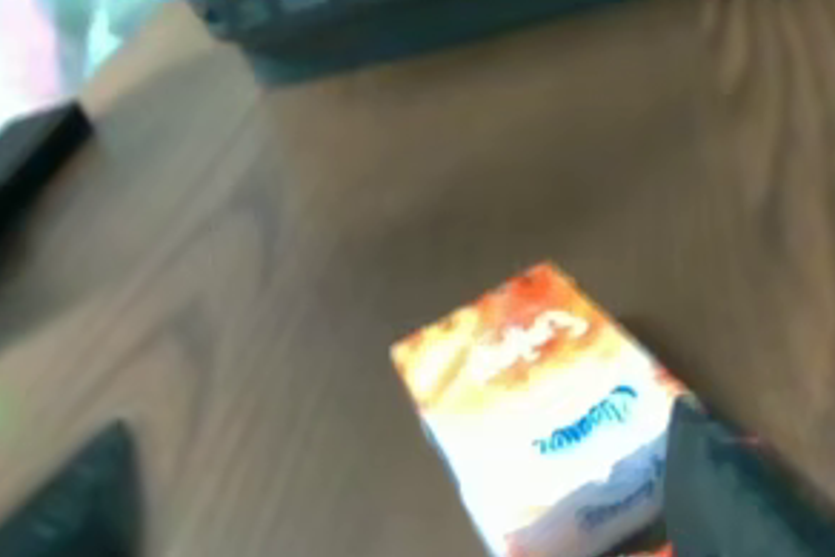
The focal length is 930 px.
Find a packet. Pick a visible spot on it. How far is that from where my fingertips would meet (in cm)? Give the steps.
Where the fingertips would meet: at (381, 487), depth ≈ 9.5 cm
Packet: at (541, 389), depth ≈ 21.6 cm
Ahead = object depth - fingertip depth = 21.6 - 9.5 = 12.1 cm
Right of the fingertips ≈ 3.7 cm
Down from the fingertips ≈ 2.2 cm
Straight-line distance = √(ahead² + right² + down²) = √(12.1² + 3.7² + 2.2²) = 12.8 cm
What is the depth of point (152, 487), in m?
0.290
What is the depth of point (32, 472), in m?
0.320
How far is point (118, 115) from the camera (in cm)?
62.1
